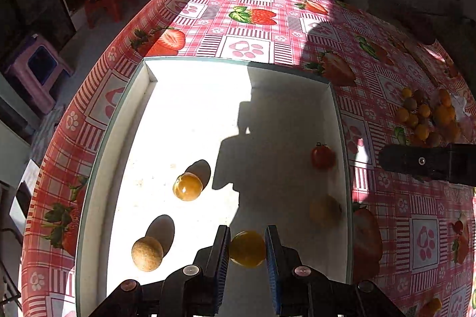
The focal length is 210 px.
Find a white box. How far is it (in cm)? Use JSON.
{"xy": [95, 184], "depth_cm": 13.6}
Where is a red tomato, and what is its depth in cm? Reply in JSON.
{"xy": [323, 157], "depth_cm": 17.9}
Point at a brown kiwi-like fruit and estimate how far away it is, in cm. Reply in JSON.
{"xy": [147, 253], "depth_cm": 12.8}
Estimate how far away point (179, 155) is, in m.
0.179
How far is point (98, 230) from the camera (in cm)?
14.2
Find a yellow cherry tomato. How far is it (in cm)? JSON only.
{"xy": [247, 248], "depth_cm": 10.9}
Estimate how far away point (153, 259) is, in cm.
13.0
